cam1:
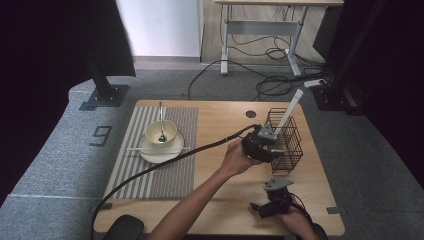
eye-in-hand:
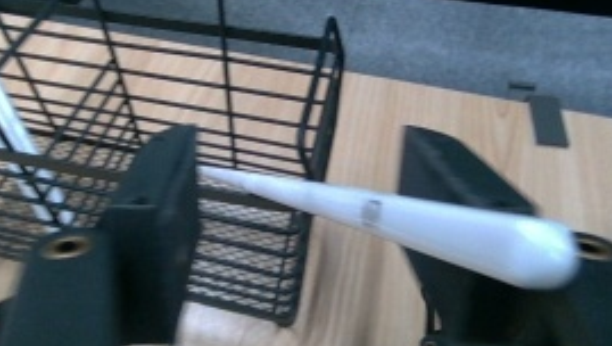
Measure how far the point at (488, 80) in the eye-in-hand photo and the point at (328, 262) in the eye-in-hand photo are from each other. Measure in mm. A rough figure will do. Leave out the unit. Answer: 1146
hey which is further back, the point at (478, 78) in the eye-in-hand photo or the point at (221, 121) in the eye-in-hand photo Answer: point at (478, 78) in the eye-in-hand photo
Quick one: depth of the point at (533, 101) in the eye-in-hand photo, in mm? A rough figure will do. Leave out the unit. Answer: 362
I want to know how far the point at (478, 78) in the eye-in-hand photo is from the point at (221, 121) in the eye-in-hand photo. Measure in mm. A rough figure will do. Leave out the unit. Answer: 1102
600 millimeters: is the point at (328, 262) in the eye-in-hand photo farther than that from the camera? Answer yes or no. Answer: No.
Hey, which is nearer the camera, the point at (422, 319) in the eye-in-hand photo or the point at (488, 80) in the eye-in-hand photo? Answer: point at (422, 319) in the eye-in-hand photo
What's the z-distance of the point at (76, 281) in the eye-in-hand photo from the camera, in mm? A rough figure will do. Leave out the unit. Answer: 63
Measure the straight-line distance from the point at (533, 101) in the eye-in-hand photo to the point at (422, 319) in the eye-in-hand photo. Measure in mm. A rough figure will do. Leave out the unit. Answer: 189
